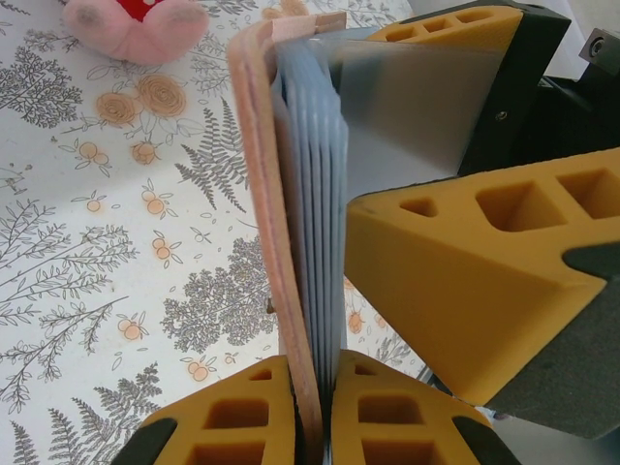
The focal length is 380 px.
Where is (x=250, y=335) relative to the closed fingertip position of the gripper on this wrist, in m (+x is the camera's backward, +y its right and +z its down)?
(-0.225, -0.048, 0.051)

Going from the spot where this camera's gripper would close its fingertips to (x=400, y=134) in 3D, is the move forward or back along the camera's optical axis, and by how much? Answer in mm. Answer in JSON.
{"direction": "forward", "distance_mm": 41}

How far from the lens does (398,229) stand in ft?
0.205

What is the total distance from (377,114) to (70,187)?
0.769 ft

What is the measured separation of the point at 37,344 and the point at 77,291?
3.9 cm

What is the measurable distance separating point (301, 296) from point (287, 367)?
0.083 ft

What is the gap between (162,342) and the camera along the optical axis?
10.91 inches

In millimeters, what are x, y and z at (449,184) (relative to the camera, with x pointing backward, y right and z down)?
(-66, 25, -8)

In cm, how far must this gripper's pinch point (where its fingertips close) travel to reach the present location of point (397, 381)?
2.5

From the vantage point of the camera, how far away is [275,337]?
0.332 metres

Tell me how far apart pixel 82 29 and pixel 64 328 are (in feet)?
0.645

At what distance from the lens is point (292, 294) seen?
0.208 ft

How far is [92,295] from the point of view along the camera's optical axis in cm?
25.8

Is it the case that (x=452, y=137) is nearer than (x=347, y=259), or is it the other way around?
(x=347, y=259)

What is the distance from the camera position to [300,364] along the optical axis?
0.067 meters

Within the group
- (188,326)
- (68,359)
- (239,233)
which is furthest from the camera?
(239,233)

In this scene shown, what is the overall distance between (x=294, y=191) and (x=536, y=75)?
0.114 m

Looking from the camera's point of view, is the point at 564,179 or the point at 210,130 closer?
the point at 564,179

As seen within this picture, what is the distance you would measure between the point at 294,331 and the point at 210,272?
10.12 inches

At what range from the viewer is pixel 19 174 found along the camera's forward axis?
0.250 m

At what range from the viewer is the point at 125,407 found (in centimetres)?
25.5

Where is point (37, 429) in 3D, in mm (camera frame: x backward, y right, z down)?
(-226, -161, 118)

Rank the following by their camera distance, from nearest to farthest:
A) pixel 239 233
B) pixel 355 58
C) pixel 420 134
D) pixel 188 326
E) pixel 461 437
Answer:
1. pixel 461 437
2. pixel 355 58
3. pixel 420 134
4. pixel 188 326
5. pixel 239 233

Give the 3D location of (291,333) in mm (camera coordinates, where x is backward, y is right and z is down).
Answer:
(-65, -3, 17)

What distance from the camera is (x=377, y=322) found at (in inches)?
16.02

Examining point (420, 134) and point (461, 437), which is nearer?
point (461, 437)

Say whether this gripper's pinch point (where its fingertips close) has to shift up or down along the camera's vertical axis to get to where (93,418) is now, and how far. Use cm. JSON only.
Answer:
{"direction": "down", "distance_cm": 8.5}
